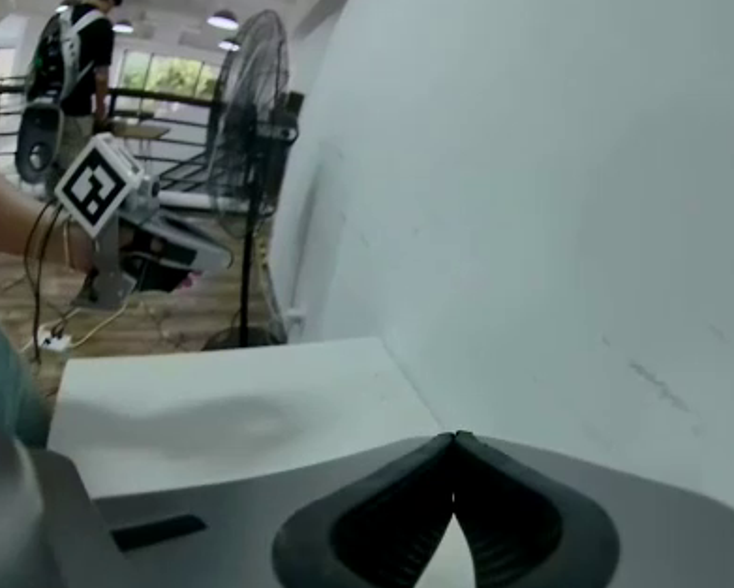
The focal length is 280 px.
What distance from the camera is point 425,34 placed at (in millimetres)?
553

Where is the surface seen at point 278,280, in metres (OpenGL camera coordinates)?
(-0.484, 0.071, -1.612)

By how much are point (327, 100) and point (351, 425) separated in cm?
130.4

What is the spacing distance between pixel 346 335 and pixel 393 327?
23.9 cm

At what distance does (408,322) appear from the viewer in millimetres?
552

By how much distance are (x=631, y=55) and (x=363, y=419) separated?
63.4cm

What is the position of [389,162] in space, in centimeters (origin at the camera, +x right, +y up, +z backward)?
(4.1, 30.9, -64.3)

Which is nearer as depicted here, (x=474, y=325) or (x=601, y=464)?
(x=601, y=464)

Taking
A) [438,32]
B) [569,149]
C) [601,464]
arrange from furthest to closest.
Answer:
1. [438,32]
2. [569,149]
3. [601,464]

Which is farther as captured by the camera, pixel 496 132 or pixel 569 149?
pixel 496 132

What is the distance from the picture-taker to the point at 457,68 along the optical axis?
44.8 cm

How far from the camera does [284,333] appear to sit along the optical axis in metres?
1.46

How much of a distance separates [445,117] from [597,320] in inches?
17.66

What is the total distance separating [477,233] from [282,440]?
1.354 feet

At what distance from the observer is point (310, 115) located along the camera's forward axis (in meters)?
1.40

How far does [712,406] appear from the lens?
121mm

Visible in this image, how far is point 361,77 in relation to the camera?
86.8 cm

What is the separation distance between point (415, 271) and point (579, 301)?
316mm

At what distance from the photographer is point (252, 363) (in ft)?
1.62

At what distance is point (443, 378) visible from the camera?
0.46 metres

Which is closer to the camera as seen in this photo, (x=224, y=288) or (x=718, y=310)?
(x=718, y=310)

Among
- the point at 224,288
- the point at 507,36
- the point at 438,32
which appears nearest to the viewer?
the point at 507,36

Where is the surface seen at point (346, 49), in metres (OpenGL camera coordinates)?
(-0.164, 1.080, -1.090)
